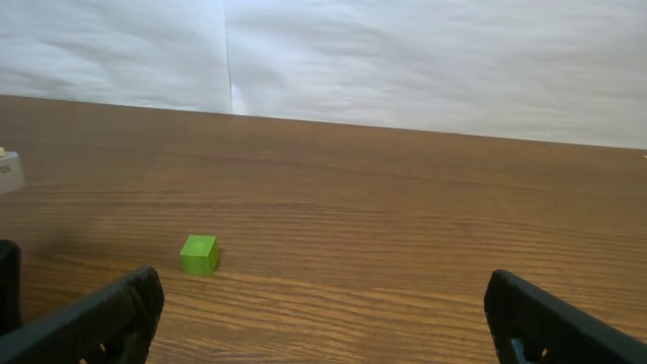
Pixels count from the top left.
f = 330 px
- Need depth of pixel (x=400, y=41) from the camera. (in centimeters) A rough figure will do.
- Around 54 centimeters
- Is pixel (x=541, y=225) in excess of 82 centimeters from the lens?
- No
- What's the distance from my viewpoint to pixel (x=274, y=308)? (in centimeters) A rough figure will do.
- Around 29 centimeters
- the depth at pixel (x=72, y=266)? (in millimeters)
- Around 316 millimeters
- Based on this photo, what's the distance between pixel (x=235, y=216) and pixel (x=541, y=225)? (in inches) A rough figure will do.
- Around 15 inches
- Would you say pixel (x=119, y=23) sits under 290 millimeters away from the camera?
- No
